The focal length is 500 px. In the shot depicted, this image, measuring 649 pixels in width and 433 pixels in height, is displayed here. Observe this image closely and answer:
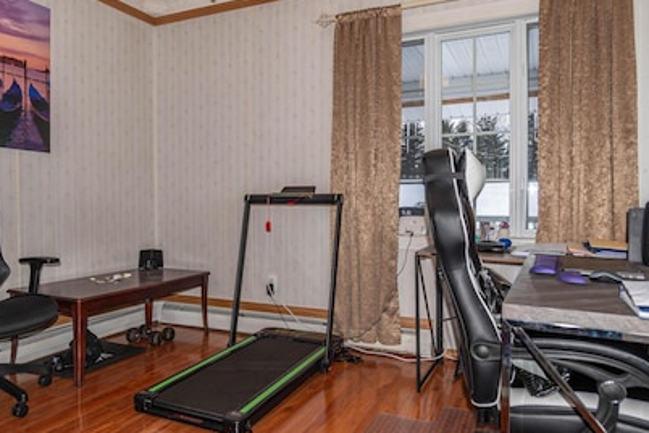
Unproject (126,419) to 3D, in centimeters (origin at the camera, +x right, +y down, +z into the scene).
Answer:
(-101, 103, 247)

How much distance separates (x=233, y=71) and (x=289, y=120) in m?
0.70

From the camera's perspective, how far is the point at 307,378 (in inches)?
120

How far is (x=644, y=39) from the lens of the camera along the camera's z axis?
3.12 m

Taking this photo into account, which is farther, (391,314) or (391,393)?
(391,314)

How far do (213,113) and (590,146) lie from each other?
9.21 ft

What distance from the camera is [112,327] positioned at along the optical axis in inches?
155

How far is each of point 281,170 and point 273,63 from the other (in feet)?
2.86

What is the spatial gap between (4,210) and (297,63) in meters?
2.38

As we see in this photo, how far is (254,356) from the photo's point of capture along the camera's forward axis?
320 cm

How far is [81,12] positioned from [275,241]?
2352 mm

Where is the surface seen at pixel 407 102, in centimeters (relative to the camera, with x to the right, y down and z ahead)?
(60, -85, 377)

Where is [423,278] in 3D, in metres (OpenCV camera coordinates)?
(0.67, 0.42, 3.52)

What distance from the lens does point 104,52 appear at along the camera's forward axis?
3.93m

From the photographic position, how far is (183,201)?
4.38 metres

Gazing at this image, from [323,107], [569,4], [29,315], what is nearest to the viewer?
[29,315]

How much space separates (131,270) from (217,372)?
147 centimetres

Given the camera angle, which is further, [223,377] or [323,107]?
[323,107]

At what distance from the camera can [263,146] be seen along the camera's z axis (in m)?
4.07

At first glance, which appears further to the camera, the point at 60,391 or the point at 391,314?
the point at 391,314

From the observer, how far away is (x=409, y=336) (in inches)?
145

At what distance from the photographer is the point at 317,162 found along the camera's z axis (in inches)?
153

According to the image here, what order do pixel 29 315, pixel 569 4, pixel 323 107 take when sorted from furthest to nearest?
pixel 323 107 > pixel 569 4 > pixel 29 315
